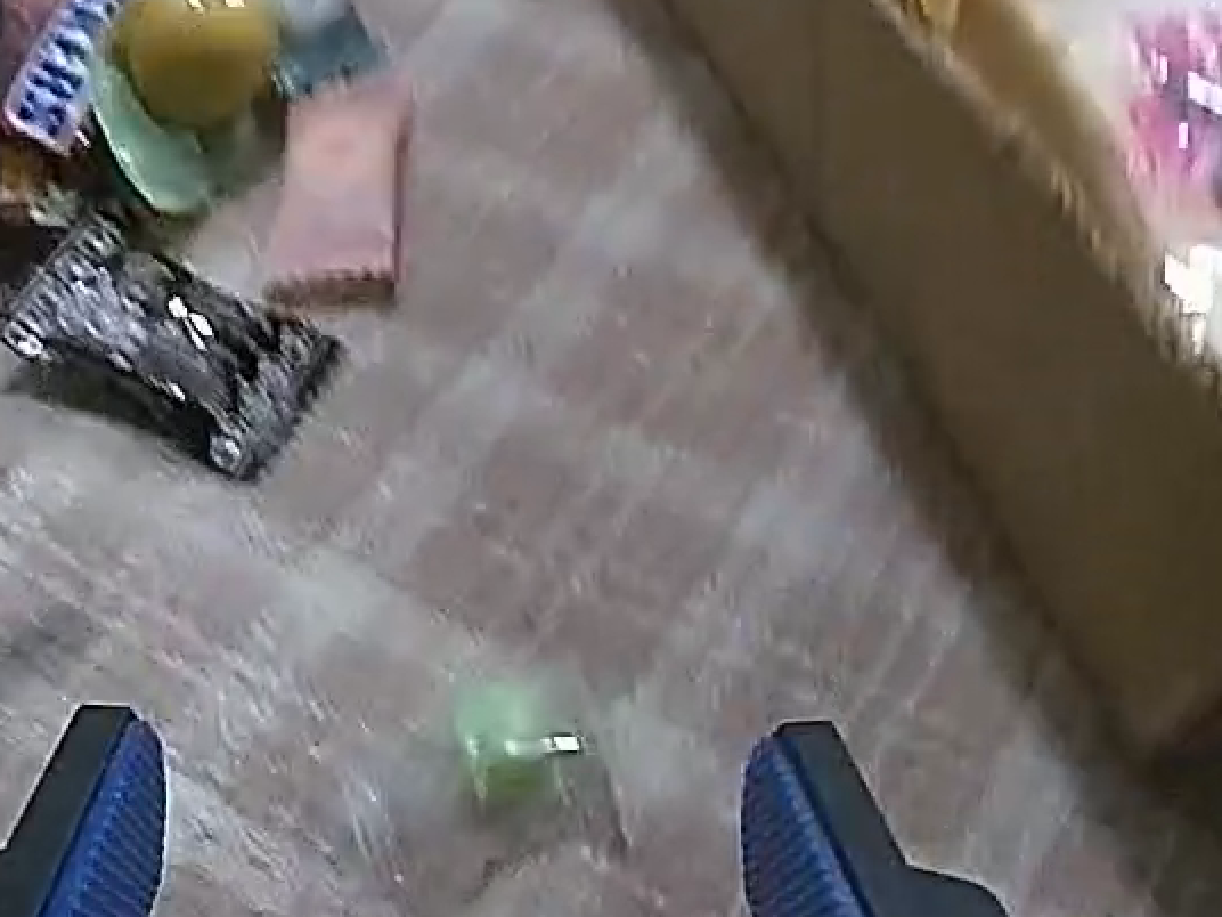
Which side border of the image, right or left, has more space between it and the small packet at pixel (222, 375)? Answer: right
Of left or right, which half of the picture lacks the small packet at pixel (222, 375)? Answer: right
